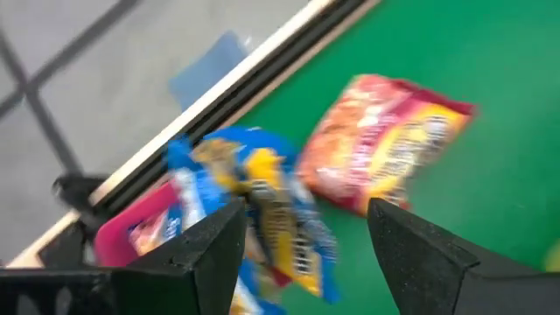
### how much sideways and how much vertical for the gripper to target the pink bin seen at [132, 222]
15.5 cm left / 9.4 cm down.

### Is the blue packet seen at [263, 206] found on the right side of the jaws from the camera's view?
No.

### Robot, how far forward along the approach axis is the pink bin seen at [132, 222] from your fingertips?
13.7 cm.

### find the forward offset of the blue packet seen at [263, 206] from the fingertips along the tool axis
7.1 cm.

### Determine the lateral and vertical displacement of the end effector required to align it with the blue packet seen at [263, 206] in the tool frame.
2.3 cm left / 3.8 cm down.

